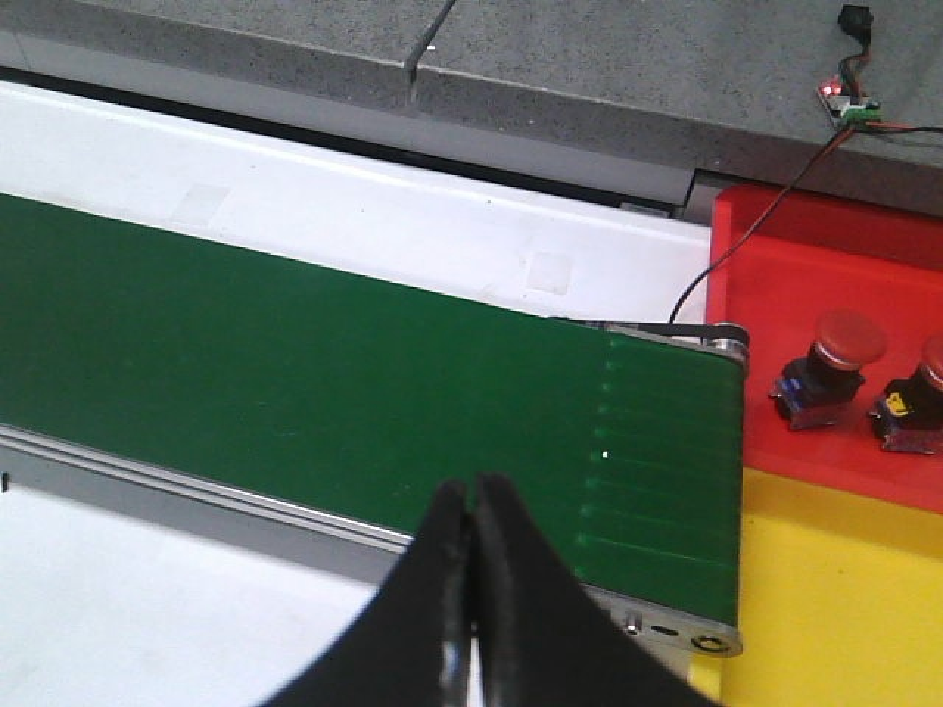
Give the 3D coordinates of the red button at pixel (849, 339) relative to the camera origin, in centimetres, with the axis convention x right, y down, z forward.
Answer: (20.6, 0.1, 40.1)
